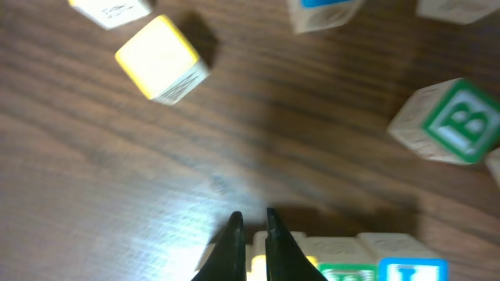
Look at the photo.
For a straight-on approach to the green-lettered block at 445,124, shift the end effector 9cm to the right and 3cm up.
